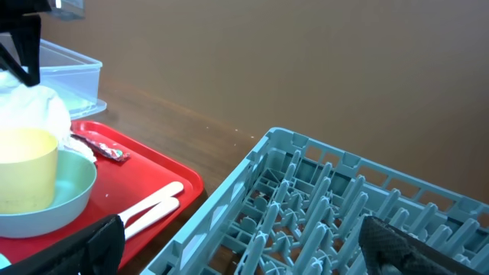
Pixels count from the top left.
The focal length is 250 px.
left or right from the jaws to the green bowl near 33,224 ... left
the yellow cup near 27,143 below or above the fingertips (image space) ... above
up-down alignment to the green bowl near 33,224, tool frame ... down: 11.0 cm
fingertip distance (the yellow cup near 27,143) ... 30.7 cm
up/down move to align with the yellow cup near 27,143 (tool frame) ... down: 5.2 cm
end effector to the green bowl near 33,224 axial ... 11.4 cm
